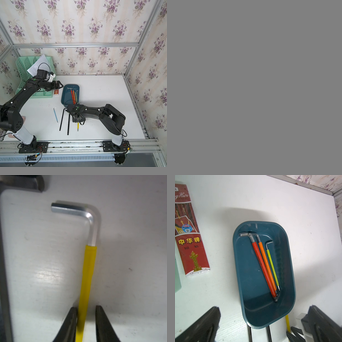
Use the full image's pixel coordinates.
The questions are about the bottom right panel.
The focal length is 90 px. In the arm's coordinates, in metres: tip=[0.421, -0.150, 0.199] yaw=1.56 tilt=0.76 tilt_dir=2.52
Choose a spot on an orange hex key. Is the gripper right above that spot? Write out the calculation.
Orange hex key: at (266, 261)
Where the gripper would land: (231, 284)
Error right in the picture ≈ 0.105 m
Error up in the picture ≈ 0.065 m
Picture right, in the arm's axes = (cos(yaw), sin(yaw)) = (cos(1.56), sin(1.56)) = (0.011, 1.000)
Picture up, in the arm's axes = (-sin(yaw), cos(yaw)) = (-1.000, 0.011)
Move = error right * picture right + error up * picture up = 0.105 * (0.011, 1.000) + 0.065 * (-1.000, 0.011) = (-0.064, 0.106) m
Goal = tip + move = (0.421, -0.150) + (-0.064, 0.106) = (0.357, -0.044) m
Distance to move = sqrt((-0.064)^2 + 0.106^2) = 0.124 m
Lined up (within 0.02 m)? 0.124 >= 0.02, so no
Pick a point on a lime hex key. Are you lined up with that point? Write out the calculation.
Lime hex key: at (272, 267)
Where the gripper would land: (231, 284)
Error right in the picture ≈ 0.132 m
Error up in the picture ≈ 0.046 m
Picture right, in the arm's axes = (cos(yaw), sin(yaw)) = (cos(1.56), sin(1.56)) = (0.011, 1.000)
Picture up, in the arm's axes = (-sin(yaw), cos(yaw)) = (-1.000, 0.011)
Move = error right * picture right + error up * picture up = 0.132 * (0.011, 1.000) + 0.046 * (-1.000, 0.011) = (-0.045, 0.133) m
Goal = tip + move = (0.421, -0.150) + (-0.045, 0.133) = (0.376, -0.017) m
Distance to move = sqrt((-0.045)^2 + 0.133^2) = 0.140 m
Lined up (within 0.02 m)? 0.140 >= 0.02, so no
